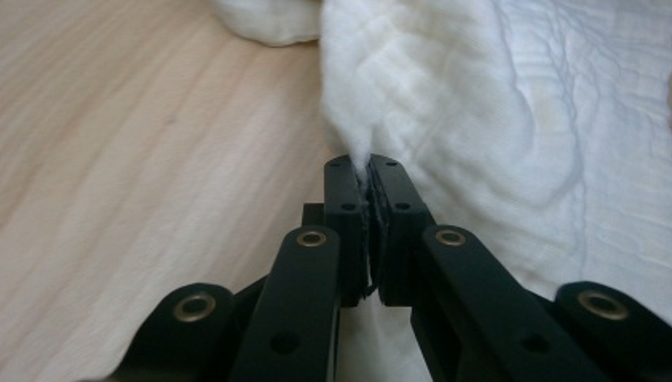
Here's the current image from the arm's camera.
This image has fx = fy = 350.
Please report the distance between the lens and the cloth at (490, 119). Give it in centimeters.
=> 11.7 centimetres
